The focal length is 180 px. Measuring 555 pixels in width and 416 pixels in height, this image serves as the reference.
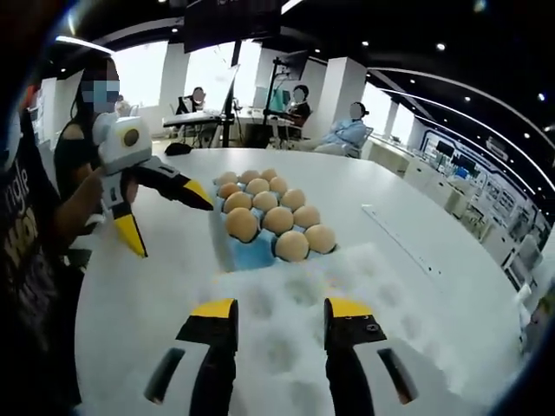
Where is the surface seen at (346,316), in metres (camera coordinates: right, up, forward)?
(0.035, -0.054, 0.081)

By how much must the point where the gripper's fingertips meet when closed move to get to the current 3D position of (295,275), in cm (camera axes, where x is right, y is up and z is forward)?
(0.5, -1.1, 6.6)

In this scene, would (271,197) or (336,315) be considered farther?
(271,197)

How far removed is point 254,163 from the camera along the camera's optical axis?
563mm

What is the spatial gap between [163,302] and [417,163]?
3.02 m

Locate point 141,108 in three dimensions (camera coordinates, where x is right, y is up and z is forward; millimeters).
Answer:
(-3324, 2540, 2864)

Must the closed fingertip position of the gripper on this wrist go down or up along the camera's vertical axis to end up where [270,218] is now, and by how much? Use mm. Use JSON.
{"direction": "up", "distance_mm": 49}

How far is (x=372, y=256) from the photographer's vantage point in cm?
23.7

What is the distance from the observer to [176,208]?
304mm

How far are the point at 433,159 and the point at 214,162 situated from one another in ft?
22.49

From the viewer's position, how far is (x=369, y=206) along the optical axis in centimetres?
45.5

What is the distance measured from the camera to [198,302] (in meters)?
0.17

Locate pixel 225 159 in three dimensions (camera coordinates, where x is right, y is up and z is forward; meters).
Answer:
(-0.177, 0.177, 0.555)

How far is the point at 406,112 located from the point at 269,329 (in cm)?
813.7

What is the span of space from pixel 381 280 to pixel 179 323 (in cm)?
24.7

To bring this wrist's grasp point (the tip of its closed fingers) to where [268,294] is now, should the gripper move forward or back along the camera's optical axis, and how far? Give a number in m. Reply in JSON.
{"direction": "forward", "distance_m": 0.042}

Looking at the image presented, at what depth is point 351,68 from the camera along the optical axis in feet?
9.98

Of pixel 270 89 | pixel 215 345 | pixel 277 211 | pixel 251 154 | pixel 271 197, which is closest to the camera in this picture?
pixel 215 345

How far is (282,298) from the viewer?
168 mm

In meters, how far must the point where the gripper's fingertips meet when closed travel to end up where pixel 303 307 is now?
0.05

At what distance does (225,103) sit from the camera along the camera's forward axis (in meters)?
0.63

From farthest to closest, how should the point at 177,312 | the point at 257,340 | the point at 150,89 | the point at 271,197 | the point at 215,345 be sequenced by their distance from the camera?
the point at 150,89 > the point at 271,197 > the point at 177,312 > the point at 257,340 > the point at 215,345

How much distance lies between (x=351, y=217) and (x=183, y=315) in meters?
0.37

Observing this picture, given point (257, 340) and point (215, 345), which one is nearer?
point (215, 345)

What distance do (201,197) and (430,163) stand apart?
650.6 cm

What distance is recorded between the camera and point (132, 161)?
0.569ft

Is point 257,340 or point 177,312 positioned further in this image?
point 177,312
